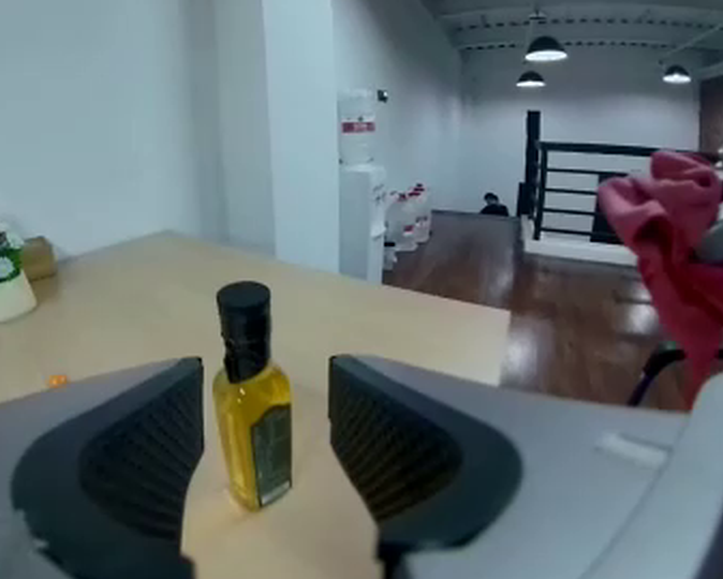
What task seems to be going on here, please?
Picking up a small bottle
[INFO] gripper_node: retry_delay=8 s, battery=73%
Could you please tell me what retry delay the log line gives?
The retry delay is 8 s.
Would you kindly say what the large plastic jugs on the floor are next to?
The white water dispenser
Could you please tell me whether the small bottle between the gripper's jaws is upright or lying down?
Upright
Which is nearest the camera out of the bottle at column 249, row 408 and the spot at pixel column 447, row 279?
the bottle at column 249, row 408
